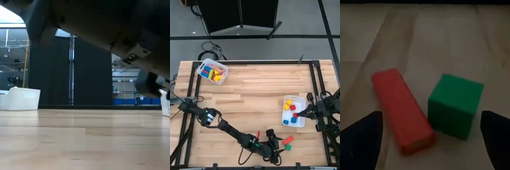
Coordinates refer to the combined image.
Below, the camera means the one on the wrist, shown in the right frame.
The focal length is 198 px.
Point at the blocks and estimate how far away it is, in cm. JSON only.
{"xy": [455, 106], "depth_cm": 12.4}
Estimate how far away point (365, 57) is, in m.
0.217
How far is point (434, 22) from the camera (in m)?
0.274
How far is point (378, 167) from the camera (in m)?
0.126
